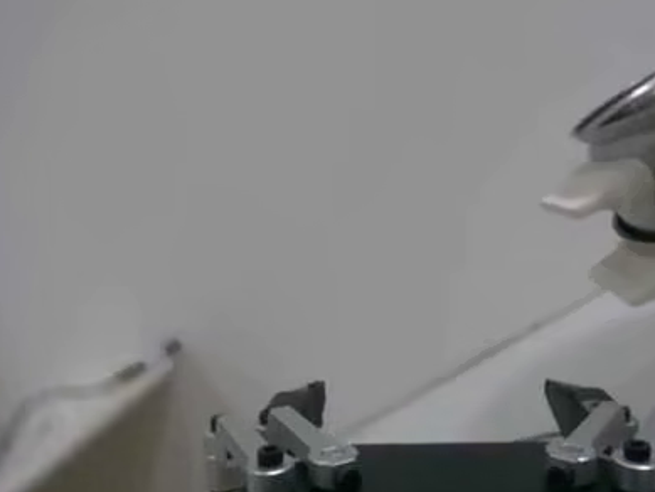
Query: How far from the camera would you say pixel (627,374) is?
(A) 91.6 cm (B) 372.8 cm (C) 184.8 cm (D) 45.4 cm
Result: (D) 45.4 cm
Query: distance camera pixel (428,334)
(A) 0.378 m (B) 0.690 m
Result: (B) 0.690 m
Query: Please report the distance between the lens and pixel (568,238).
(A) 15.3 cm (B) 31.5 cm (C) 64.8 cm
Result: (C) 64.8 cm
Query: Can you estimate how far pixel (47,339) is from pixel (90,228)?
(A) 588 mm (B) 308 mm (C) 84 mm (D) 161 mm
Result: (D) 161 mm
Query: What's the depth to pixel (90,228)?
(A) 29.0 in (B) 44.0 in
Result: (A) 29.0 in
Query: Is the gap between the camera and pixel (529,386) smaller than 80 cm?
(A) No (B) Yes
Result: (B) Yes
